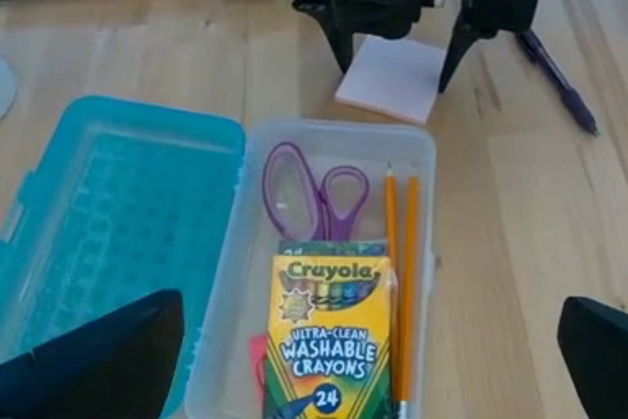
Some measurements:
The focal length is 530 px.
If a vertical line through the gripper splits the frame and I delete the piece holding the pink notepad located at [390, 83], is it the right or left piece that gets deleted?
[A] left [B] right
Answer: [B] right
If the gripper moved a little to the left in this view, would it get closer to the pink notepad?
[A] no [B] yes
Answer: [A] no
